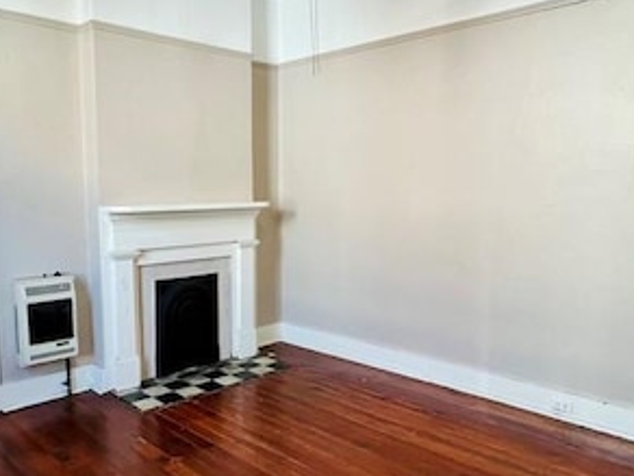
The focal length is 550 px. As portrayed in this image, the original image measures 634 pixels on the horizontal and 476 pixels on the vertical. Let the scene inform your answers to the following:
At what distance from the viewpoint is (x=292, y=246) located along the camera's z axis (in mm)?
4417

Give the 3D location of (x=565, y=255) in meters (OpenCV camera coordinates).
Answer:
(1.32, 0.09, 3.04)

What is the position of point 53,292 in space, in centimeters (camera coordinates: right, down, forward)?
(-155, 32, 308)

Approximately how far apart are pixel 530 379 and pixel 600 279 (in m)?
0.69

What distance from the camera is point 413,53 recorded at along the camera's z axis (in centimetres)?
354

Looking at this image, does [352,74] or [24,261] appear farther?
[352,74]

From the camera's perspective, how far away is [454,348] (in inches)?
138

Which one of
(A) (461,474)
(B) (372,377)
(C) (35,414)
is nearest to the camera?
(A) (461,474)

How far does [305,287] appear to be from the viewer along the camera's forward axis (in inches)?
171

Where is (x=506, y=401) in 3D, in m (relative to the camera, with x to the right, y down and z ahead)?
(1.10, 0.96, 3.29)

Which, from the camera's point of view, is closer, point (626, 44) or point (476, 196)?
point (626, 44)

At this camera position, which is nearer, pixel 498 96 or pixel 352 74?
pixel 498 96

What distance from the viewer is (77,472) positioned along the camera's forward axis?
2.40m

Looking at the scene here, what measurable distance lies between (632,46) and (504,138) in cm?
73

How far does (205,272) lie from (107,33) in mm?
1655

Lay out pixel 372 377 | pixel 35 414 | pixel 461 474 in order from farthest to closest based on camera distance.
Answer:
pixel 372 377 > pixel 35 414 > pixel 461 474

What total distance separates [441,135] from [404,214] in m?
0.56

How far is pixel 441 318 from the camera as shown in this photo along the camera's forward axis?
3.55 metres

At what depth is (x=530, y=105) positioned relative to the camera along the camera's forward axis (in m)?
3.10

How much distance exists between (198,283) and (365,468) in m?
1.79

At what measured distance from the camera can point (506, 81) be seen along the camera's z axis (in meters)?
3.17

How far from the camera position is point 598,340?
2.96 metres

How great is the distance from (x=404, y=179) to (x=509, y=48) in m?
0.98
